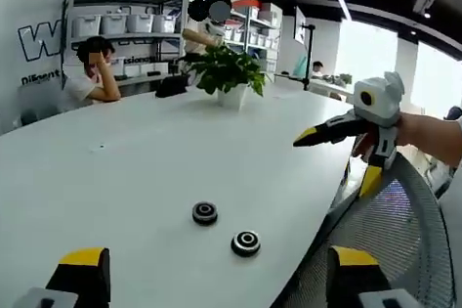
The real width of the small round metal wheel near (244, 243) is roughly 42mm.
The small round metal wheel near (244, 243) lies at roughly 286mm from the camera.
